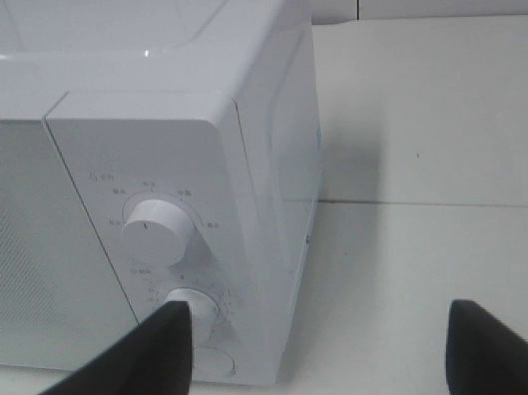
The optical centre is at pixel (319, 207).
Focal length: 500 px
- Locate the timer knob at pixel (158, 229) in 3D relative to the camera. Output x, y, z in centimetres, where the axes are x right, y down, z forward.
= -9.0, 1.4, 28.0
